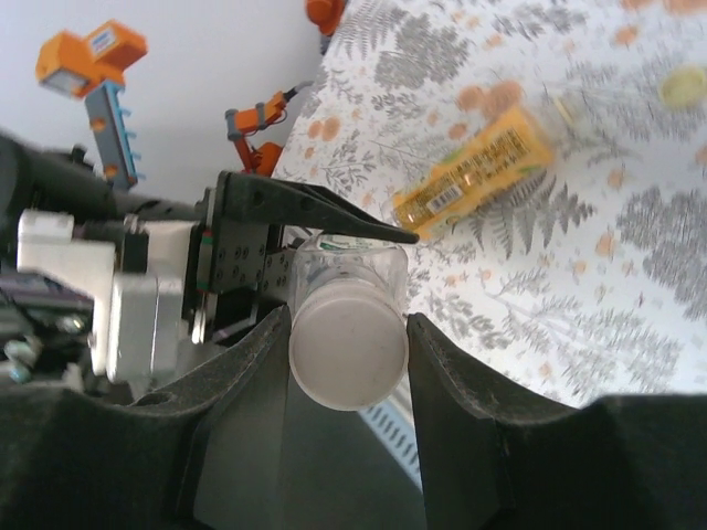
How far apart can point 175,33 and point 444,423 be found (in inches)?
28.22

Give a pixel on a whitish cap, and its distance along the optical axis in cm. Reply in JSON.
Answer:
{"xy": [345, 359], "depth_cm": 13.8}

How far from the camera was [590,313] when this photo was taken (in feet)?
1.199

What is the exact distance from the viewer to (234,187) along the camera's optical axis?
20.2cm

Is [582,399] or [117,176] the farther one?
[117,176]

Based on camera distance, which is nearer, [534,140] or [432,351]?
[432,351]

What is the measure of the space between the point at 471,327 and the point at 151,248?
1.118 ft

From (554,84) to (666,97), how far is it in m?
0.102

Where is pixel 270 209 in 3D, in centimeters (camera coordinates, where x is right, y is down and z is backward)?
(-4.2, -2.7, -21.4)

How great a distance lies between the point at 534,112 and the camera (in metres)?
0.434

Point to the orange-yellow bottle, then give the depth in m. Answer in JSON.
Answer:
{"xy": [475, 166], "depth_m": 0.403}

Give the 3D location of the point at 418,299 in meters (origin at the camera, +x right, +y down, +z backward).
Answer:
(0.071, 0.041, -0.495)

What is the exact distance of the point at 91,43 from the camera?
0.584m

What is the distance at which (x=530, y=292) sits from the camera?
405mm

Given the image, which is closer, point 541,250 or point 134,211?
point 134,211

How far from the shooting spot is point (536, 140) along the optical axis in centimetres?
37.3

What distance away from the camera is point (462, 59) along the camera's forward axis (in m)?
0.511

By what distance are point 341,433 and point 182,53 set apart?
0.594 metres

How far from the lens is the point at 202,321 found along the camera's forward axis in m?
0.223
